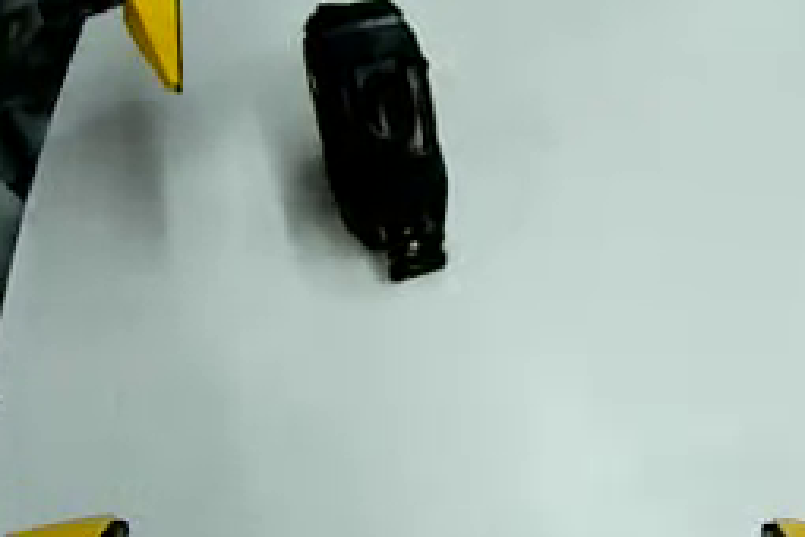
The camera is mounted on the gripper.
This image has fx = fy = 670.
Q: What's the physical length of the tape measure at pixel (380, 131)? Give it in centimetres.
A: 12.1 cm
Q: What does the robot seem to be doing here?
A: Possibly approaching an object to grasp it
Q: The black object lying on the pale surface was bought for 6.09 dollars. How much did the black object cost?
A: 6.09 dollars
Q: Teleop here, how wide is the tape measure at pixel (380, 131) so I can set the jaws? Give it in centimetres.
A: 4.7 cm
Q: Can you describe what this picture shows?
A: A dark, elongated object with a narrow end lies on a pale, smooth surface, with yellow pointed pieces at the edges of the view.
